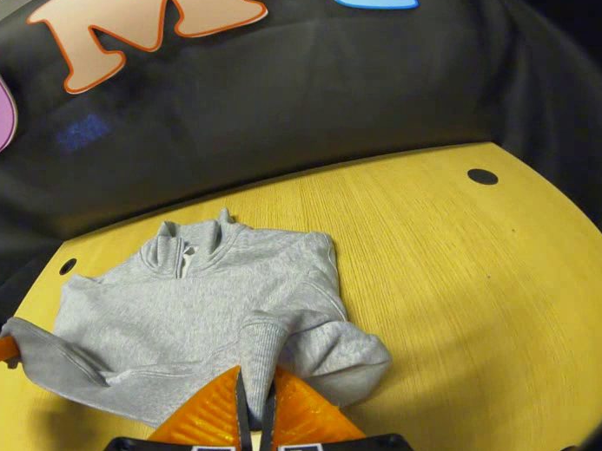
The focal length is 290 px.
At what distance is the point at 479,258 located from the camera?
0.865 feet

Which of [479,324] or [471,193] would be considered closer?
[479,324]

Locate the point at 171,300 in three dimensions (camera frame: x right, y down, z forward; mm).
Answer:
(-149, 98, 286)

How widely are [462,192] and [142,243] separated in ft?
1.771

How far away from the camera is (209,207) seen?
486 mm

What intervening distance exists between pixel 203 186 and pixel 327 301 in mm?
366

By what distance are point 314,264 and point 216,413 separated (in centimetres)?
21.5

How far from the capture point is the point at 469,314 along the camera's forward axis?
0.702 ft

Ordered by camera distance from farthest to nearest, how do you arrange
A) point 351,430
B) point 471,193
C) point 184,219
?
point 184,219 > point 471,193 > point 351,430

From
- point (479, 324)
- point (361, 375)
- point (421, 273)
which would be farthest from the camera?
point (421, 273)

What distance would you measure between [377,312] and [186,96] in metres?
0.455

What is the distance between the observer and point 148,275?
1.090ft

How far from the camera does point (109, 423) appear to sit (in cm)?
15.5

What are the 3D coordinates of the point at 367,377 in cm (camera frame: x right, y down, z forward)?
(4.8, 11.0, 15.4)

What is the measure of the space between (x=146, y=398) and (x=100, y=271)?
0.336 meters

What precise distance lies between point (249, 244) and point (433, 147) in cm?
43.0

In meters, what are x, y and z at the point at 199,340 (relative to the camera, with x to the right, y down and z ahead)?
(-0.097, 0.127, 0.237)

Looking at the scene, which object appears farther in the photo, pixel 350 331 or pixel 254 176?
pixel 254 176

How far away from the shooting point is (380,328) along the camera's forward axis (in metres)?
0.226

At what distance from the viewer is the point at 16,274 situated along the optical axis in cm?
44.7

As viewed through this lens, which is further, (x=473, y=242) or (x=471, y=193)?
(x=471, y=193)

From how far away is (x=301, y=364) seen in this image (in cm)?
13.8

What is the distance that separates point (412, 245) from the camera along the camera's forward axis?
0.992 feet
